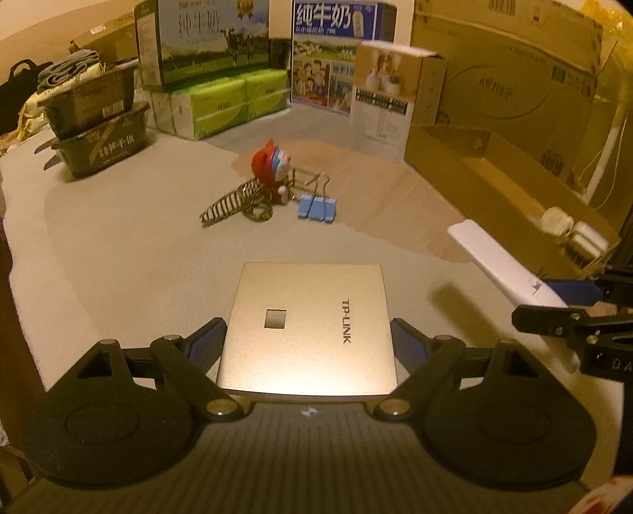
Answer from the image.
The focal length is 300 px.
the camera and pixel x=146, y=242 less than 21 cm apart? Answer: no
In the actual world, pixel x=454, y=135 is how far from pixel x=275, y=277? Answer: 45.8 cm
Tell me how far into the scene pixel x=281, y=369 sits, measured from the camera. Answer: 12.6 cm
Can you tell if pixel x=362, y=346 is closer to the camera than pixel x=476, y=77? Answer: yes
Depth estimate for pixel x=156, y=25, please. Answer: 35.2 cm
